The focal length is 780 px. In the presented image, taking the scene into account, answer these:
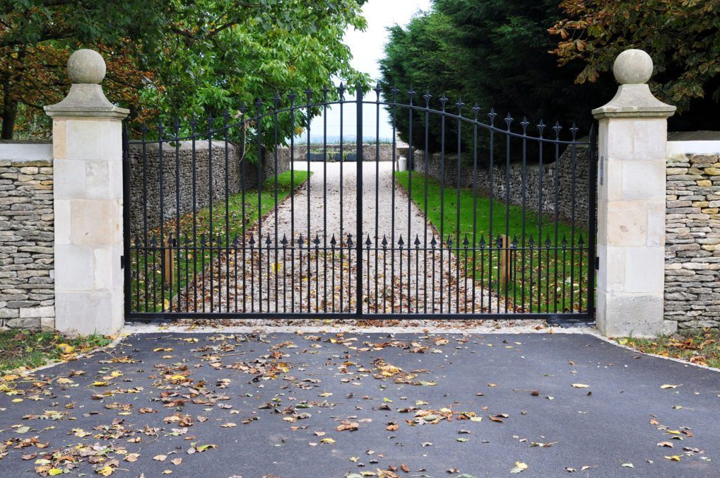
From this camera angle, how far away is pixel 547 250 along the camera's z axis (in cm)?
867

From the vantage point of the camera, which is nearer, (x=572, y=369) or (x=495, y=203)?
(x=572, y=369)

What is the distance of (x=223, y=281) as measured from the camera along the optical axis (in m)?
12.6

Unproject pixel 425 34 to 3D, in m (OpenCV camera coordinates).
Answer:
(2.67, -8.39, 31.95)

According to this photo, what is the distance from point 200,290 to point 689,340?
6.69 meters

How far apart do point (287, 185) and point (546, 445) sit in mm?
22555

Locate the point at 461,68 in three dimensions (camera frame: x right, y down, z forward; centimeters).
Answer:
(268, -449, 2050)

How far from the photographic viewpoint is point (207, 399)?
6.30m

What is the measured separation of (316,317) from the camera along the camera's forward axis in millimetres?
8758

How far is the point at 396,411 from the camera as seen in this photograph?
19.8ft

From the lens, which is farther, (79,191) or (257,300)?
(257,300)

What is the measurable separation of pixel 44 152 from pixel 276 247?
8.64ft

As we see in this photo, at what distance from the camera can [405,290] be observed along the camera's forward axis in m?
11.8

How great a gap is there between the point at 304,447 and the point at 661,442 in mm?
2451

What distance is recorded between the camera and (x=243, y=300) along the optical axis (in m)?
8.87

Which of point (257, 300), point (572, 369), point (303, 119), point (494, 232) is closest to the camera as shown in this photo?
point (572, 369)

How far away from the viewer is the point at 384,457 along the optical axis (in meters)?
5.09

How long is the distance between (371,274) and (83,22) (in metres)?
6.08

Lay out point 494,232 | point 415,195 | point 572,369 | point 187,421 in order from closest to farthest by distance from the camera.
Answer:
1. point 187,421
2. point 572,369
3. point 494,232
4. point 415,195

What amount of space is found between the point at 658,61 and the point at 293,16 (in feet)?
18.2

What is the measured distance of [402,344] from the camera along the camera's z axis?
26.7 feet

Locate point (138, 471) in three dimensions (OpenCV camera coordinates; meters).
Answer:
(-1.39, 1.46, 4.89)

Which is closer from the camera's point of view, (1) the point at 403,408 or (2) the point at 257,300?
(1) the point at 403,408
